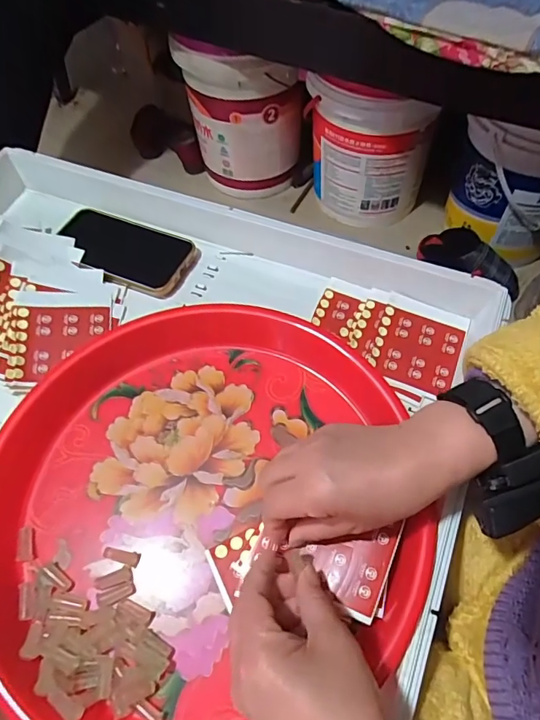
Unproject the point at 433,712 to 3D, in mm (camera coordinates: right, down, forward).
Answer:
(109, 234, 289)

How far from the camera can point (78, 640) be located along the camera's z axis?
317 mm

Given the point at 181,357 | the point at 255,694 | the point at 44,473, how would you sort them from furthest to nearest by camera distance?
the point at 181,357 > the point at 44,473 > the point at 255,694

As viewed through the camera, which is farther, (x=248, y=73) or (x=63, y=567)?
(x=248, y=73)

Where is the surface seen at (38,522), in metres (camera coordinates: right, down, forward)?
(-0.179, 0.128, 0.370)

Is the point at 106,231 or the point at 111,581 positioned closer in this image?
the point at 111,581

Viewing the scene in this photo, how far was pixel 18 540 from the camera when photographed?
1.178 ft

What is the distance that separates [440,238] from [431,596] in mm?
941

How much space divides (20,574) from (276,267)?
35.3cm

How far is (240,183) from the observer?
131.2cm

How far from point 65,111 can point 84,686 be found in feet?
6.259

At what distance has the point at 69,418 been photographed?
41.2 cm

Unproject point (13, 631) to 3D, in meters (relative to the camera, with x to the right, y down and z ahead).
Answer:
(-0.173, 0.185, 0.319)

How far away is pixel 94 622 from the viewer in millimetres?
323

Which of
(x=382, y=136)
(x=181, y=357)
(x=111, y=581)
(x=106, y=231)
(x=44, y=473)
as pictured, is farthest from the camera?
(x=382, y=136)

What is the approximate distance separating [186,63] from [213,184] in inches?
13.00

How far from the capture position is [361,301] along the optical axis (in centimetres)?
45.7

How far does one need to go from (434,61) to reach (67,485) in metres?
0.778

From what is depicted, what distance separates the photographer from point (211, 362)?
0.433 meters

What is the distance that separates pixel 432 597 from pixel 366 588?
0.045 meters

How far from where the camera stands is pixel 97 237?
538mm

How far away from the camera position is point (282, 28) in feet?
2.976

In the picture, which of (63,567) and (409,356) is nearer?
(63,567)
